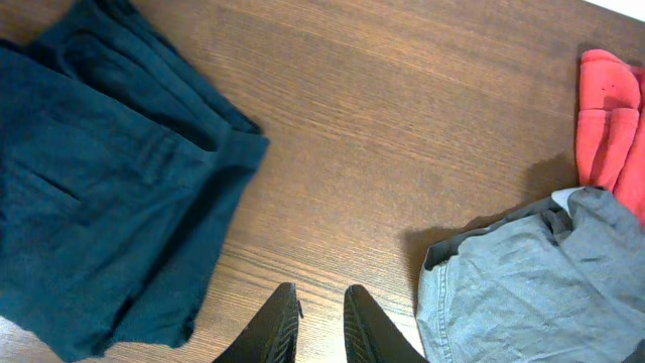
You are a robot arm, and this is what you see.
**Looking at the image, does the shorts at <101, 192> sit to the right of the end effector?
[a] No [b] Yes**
[a]

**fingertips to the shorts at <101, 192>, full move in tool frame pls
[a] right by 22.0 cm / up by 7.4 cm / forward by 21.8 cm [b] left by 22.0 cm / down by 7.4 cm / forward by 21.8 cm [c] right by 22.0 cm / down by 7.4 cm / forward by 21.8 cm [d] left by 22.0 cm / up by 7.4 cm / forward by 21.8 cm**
[b]

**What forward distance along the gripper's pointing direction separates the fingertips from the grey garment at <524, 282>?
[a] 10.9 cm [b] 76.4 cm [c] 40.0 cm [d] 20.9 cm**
[d]

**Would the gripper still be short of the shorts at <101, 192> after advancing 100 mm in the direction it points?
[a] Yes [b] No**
[a]

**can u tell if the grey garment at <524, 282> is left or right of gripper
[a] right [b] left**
[a]

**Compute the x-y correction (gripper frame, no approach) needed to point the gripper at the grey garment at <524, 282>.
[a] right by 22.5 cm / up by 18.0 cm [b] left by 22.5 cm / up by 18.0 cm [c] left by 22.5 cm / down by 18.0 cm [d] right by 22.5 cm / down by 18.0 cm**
[d]

